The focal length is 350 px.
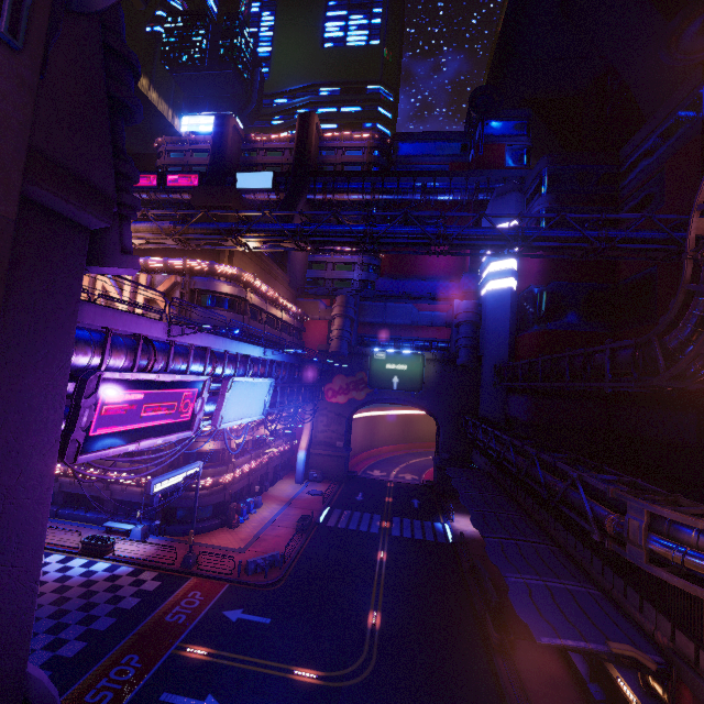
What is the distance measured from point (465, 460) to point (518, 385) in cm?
1384

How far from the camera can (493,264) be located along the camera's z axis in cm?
4762

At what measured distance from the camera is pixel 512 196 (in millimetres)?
46188

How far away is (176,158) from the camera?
68.1 meters

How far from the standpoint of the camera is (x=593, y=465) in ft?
59.2

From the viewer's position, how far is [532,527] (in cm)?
2219

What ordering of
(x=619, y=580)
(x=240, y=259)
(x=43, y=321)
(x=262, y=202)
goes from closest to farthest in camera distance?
(x=43, y=321), (x=619, y=580), (x=240, y=259), (x=262, y=202)

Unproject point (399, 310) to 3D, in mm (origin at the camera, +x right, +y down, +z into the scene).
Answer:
(6950, -5991, 51125)

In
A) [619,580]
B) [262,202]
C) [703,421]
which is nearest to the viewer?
[619,580]

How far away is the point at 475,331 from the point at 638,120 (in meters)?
44.5

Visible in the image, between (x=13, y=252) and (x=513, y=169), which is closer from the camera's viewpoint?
(x=13, y=252)

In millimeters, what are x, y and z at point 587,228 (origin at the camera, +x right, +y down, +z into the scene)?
(15826, -8300, 23609)

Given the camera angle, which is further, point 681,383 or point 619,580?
point 681,383

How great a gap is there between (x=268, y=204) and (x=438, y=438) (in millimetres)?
50390

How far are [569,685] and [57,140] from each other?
29595 mm

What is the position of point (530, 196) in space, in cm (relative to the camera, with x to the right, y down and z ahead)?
(2207, -1922, 4347)

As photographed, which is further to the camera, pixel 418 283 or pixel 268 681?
pixel 418 283

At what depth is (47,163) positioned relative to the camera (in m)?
8.48

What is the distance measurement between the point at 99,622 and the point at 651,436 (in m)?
40.6

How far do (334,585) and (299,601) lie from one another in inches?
115

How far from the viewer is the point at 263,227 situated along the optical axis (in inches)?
1013

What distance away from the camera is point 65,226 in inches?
366

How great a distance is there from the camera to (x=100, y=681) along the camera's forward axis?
51.2 ft
